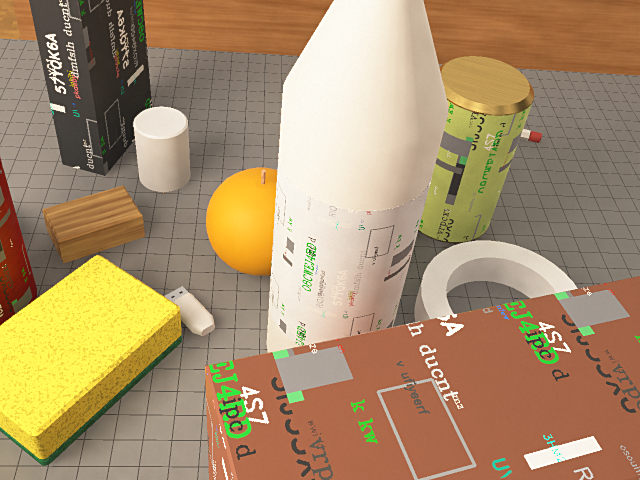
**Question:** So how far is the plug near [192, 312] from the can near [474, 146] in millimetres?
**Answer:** Roughly 210 mm

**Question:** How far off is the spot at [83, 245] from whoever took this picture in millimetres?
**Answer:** Roughly 486 mm

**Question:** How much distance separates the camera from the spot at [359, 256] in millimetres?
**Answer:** Roughly 350 mm

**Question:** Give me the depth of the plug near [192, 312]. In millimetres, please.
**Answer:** Roughly 456 mm

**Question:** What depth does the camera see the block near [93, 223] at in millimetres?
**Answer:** Roughly 486 mm

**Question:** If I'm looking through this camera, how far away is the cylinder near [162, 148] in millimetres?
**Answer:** Roughly 517 mm

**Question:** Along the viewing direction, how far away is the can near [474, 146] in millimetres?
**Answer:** Roughly 469 mm

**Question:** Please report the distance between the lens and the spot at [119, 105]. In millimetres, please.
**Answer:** Roughly 545 mm

